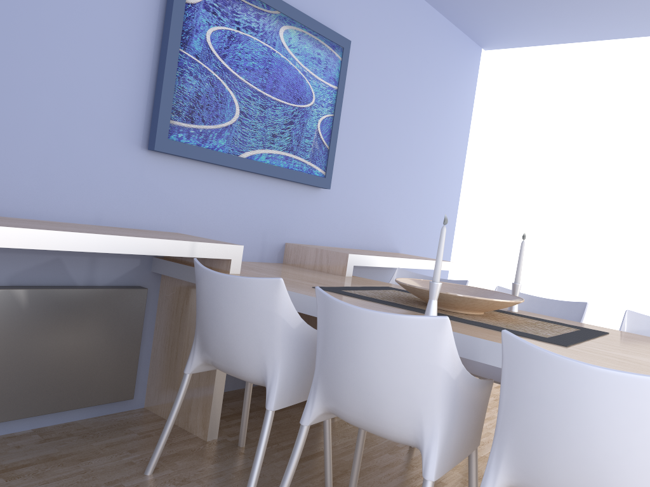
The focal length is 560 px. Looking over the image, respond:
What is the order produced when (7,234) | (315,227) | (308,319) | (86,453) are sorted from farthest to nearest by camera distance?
(315,227) → (308,319) → (86,453) → (7,234)

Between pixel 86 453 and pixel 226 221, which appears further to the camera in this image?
pixel 226 221

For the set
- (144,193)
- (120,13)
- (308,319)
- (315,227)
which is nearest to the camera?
(120,13)

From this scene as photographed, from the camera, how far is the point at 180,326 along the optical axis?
253 cm

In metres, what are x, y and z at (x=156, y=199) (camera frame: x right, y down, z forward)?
(-0.77, -0.20, 2.56)

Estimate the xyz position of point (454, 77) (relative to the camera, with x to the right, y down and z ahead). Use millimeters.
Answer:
(1063, -1359, 4610)

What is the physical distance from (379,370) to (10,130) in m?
1.59

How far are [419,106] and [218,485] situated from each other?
10.2ft

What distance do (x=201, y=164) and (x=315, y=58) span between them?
961mm

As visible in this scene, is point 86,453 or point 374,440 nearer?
point 86,453

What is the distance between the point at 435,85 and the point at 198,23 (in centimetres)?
235

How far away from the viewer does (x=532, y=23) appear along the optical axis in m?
4.23

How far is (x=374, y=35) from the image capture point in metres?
3.68

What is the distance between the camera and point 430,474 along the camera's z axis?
144 cm

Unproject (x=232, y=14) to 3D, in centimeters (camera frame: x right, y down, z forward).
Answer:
(-44, -109, 267)

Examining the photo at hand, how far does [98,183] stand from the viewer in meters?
2.34

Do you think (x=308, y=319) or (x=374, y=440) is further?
(x=308, y=319)

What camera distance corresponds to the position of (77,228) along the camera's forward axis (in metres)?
2.00

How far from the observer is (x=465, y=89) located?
188 inches

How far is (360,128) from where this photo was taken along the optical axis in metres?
3.70

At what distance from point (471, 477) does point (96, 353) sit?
1556 mm

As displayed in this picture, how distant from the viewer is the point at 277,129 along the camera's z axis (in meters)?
3.01

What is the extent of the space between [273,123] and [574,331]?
1789 millimetres
